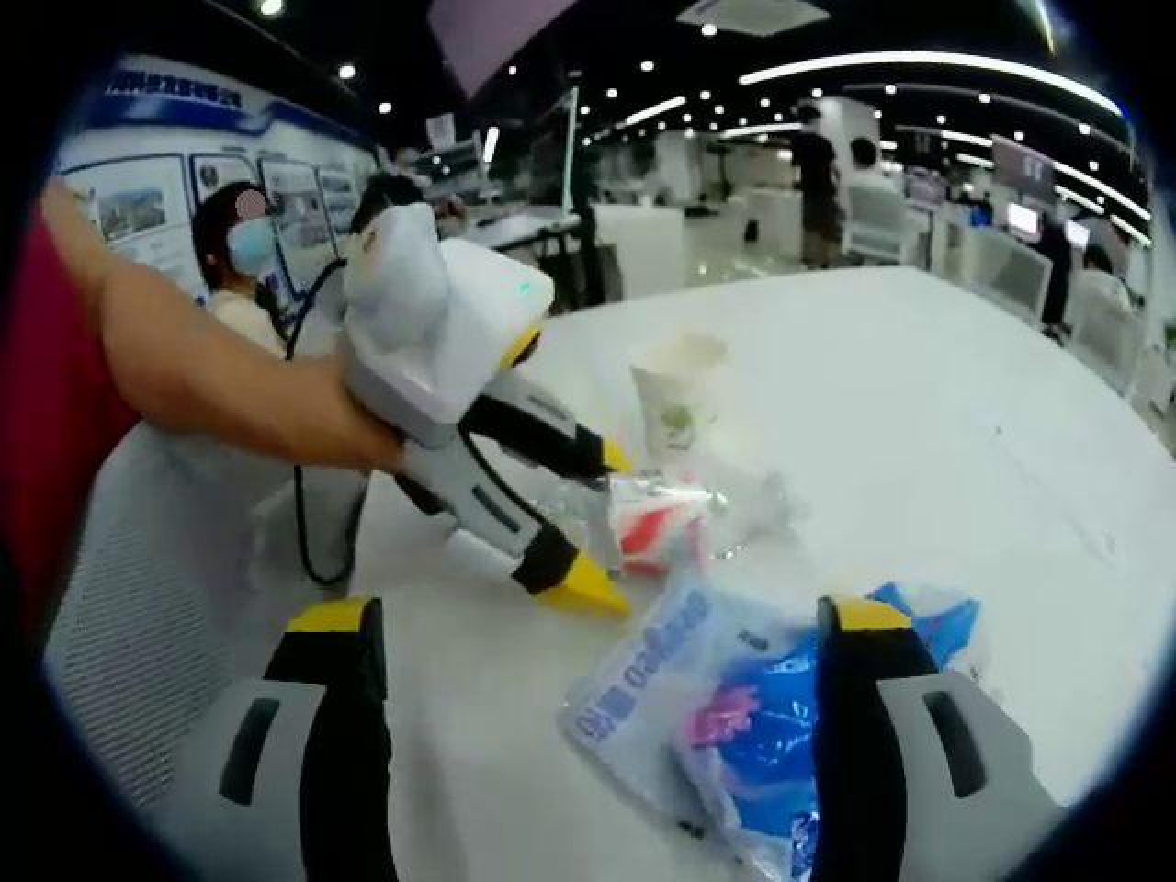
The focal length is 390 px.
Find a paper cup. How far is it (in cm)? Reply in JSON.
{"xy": [680, 408], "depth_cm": 25.7}
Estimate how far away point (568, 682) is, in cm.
16.8
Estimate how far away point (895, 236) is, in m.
1.775
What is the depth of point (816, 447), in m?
0.275
